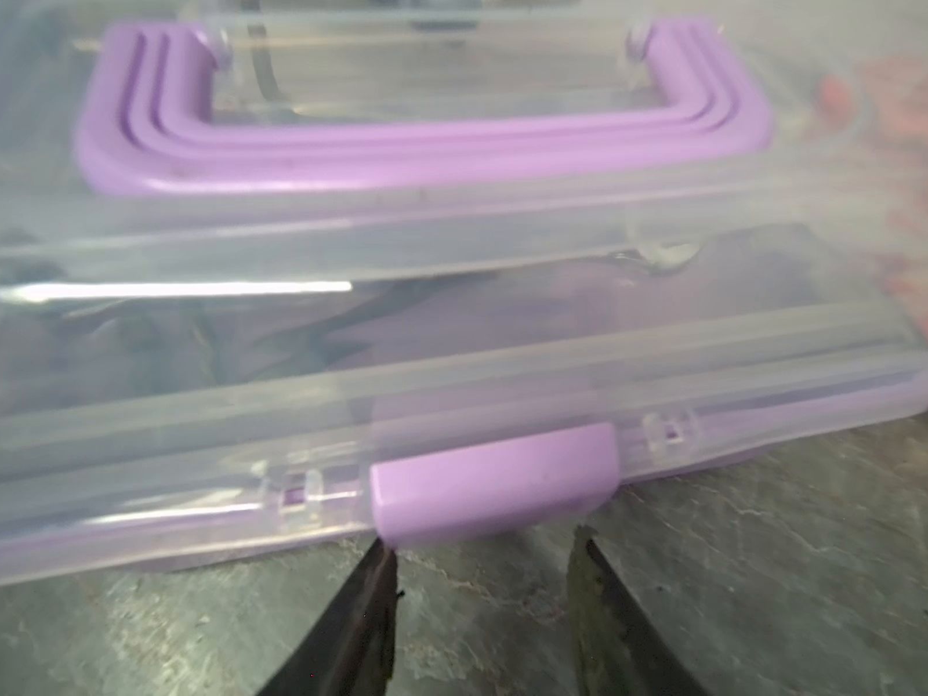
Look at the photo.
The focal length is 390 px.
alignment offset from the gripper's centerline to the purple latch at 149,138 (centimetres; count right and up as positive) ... (-6.0, 8.7)
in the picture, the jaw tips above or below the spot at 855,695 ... above
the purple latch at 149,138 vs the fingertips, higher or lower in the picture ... higher
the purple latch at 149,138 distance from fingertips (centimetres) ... 10.7
